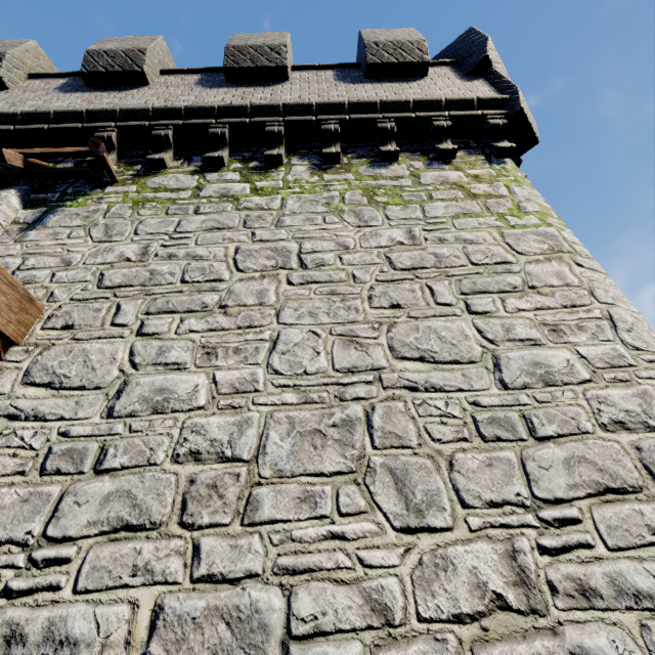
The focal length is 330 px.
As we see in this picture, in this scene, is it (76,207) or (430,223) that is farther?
(76,207)

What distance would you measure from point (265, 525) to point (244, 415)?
873 mm

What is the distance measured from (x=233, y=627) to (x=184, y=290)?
10.1 feet

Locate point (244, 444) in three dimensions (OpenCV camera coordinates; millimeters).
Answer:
(-680, 955, 2670)

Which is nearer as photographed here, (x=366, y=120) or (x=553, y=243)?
(x=553, y=243)

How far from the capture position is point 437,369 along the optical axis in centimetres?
308

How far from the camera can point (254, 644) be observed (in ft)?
6.34

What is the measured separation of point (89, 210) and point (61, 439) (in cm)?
370

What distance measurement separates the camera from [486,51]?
6.89 metres

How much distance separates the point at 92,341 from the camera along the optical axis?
3355mm

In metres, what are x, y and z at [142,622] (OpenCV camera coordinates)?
(-1.13, 1.80, 2.00)

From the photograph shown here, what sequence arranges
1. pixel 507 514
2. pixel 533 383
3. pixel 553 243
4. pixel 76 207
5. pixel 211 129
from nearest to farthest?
pixel 507 514 < pixel 533 383 < pixel 553 243 < pixel 76 207 < pixel 211 129

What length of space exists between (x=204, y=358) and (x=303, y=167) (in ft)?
13.1

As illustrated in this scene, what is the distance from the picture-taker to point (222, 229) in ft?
14.9

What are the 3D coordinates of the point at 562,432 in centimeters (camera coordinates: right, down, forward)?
(193, 86, 269)

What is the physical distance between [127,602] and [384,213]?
4767 millimetres

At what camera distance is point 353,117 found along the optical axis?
593 centimetres

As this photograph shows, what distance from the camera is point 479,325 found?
3.40 metres

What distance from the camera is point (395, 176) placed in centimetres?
538

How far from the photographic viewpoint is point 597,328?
11.0 feet

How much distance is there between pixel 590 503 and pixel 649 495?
45 centimetres

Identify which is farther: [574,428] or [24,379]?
[24,379]

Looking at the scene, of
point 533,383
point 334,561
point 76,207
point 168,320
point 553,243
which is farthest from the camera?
point 76,207
